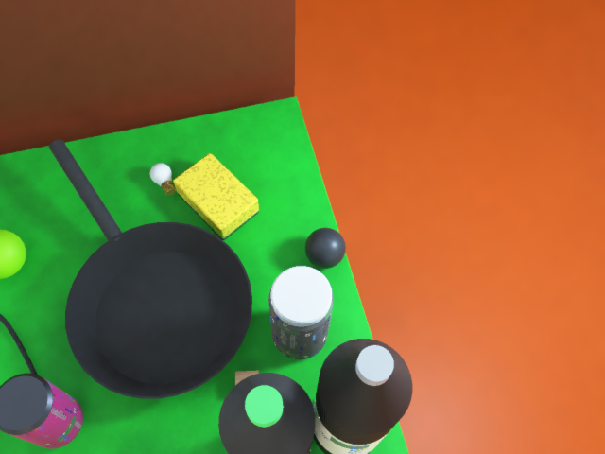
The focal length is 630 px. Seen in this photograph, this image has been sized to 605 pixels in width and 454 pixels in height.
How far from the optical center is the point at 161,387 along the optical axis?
2.626 feet

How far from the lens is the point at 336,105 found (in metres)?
1.826

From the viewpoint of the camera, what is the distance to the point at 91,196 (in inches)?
34.38

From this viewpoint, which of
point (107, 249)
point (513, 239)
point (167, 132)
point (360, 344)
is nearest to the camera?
point (360, 344)

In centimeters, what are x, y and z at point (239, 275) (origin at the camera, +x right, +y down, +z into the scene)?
(-8.4, 6.5, 85.0)

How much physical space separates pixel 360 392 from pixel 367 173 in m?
1.226

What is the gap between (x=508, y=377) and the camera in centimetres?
148.6

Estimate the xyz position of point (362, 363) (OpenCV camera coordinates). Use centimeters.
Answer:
(4.9, 11.2, 52.0)

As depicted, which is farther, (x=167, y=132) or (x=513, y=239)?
(x=513, y=239)

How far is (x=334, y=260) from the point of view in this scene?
0.856 metres

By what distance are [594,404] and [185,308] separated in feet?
3.510

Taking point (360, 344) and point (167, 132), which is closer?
point (360, 344)

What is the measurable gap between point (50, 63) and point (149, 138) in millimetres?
175

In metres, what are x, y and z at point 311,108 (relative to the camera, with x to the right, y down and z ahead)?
(0.026, -0.341, 1.820)

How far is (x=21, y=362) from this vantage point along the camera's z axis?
0.827 meters

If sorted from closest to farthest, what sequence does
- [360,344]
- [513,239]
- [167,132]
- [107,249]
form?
[360,344]
[107,249]
[167,132]
[513,239]

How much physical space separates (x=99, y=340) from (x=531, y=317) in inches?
43.24

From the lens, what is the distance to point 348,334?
851 mm

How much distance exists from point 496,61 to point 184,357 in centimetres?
146.9

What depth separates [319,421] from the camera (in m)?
0.658

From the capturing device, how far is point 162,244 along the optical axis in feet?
2.914

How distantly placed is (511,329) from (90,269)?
3.507ft
